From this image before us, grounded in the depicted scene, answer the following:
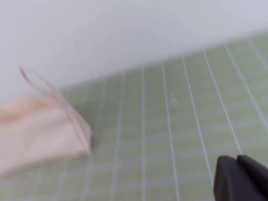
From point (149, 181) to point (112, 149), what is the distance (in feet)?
0.32

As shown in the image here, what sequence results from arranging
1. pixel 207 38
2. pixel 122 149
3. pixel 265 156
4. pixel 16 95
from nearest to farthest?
1. pixel 265 156
2. pixel 122 149
3. pixel 207 38
4. pixel 16 95

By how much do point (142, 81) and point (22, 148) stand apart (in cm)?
28.3

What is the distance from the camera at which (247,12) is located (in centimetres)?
55.7

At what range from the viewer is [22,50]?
0.60 meters

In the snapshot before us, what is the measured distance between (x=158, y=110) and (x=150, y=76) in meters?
0.12

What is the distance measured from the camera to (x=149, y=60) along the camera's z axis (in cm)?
62.3

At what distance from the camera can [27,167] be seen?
0.47 m

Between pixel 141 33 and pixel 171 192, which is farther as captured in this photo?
pixel 141 33

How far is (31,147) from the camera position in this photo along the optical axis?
422mm

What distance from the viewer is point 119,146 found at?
0.45 meters

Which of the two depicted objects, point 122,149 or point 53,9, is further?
point 53,9

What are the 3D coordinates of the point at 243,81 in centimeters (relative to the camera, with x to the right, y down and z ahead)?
(20.7, -4.7, 48.0)

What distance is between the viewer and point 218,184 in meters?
0.11

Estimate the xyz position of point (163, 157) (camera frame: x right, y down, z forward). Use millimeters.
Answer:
(49, 83, 406)

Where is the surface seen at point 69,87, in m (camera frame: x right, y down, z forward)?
(-0.165, -0.048, 0.653)

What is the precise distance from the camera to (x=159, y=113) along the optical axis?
0.48 metres

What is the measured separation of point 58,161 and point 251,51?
1.466 ft

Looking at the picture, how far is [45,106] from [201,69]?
1.065ft

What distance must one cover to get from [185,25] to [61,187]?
0.42 meters

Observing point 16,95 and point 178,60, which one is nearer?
point 178,60

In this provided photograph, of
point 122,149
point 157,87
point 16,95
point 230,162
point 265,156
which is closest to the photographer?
point 230,162

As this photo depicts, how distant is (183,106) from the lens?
47.7 centimetres
